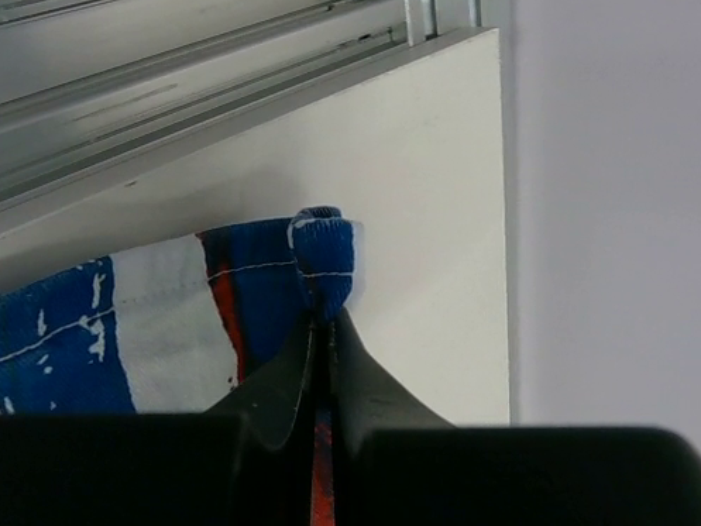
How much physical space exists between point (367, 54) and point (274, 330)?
11.6 cm

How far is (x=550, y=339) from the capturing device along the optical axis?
0.340m

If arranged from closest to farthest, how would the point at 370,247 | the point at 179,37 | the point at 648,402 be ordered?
1. the point at 179,37
2. the point at 370,247
3. the point at 648,402

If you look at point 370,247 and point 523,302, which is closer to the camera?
point 370,247

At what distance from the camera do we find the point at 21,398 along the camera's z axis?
129 mm

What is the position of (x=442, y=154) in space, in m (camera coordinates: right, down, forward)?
(0.038, -0.045, 0.229)

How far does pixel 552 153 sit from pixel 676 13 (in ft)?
0.267

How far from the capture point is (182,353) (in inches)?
5.95

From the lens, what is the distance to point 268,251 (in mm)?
152

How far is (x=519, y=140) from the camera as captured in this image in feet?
0.941

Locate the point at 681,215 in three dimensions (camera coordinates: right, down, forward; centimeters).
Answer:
(14.5, -2.1, 24.5)

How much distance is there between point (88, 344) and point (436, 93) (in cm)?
15.4

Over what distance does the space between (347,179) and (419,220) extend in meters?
0.047

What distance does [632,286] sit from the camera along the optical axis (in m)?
0.280

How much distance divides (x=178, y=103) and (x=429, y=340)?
15.9cm

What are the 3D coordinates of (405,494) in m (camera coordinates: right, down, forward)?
(0.003, 0.013, 0.032)

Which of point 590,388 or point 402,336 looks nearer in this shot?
point 402,336

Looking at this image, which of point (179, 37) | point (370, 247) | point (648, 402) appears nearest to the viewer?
point (179, 37)

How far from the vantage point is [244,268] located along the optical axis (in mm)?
152

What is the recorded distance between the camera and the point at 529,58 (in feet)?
0.856

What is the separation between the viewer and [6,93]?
159mm

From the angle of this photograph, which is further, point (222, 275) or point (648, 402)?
point (648, 402)

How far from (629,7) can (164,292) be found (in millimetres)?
208
